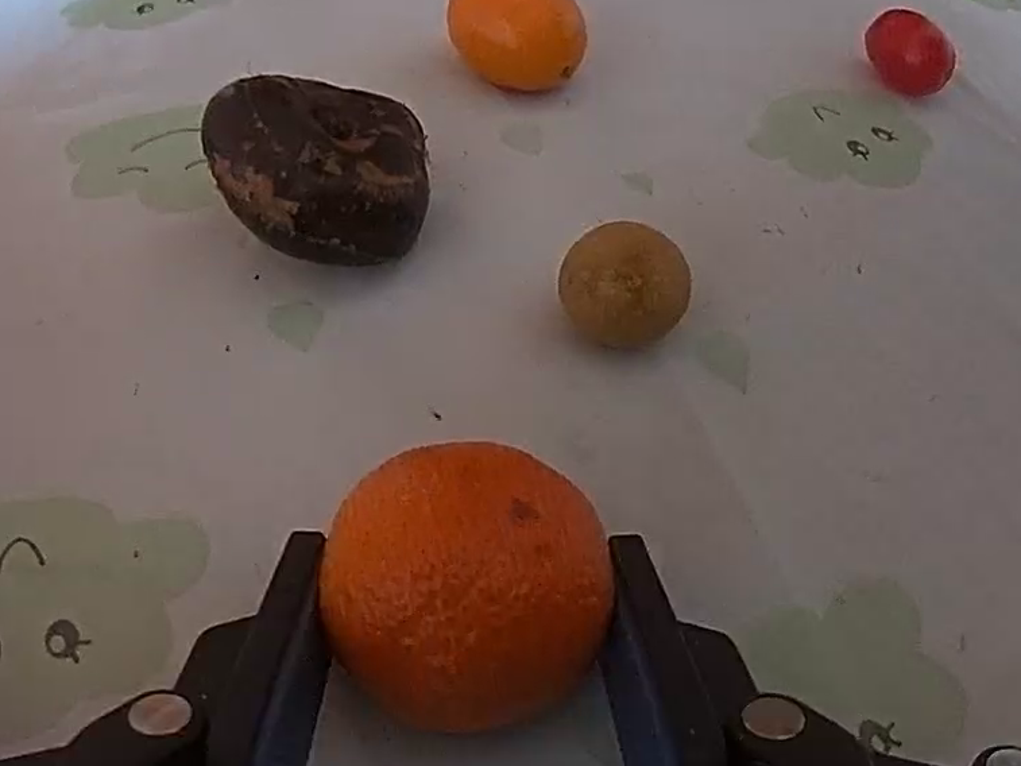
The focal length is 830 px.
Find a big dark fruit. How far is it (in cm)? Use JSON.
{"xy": [318, 186], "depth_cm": 15.0}
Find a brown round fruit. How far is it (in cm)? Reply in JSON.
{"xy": [625, 285], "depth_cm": 14.6}
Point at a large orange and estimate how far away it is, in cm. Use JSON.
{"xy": [464, 584], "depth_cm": 9.2}
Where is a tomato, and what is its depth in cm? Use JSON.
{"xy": [909, 51], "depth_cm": 22.0}
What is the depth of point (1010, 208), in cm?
19.5
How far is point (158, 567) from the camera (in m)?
0.12
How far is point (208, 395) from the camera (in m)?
0.15
